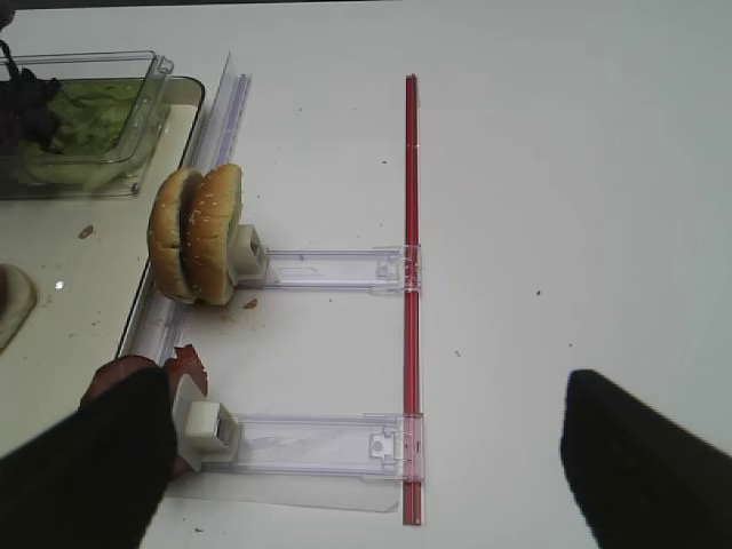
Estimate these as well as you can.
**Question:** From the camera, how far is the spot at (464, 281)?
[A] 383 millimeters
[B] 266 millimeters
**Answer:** [A] 383 millimeters

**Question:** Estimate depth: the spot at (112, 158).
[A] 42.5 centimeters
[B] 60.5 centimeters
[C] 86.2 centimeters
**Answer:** [A] 42.5 centimeters

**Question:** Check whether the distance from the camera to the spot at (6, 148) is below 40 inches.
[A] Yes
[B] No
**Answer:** [A] Yes

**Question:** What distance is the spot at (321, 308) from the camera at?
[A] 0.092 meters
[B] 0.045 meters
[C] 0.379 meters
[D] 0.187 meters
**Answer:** [C] 0.379 meters

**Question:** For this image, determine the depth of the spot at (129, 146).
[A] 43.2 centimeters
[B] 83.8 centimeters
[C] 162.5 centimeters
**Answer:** [A] 43.2 centimeters

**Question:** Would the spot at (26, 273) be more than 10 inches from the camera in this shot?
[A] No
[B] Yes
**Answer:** [B] Yes

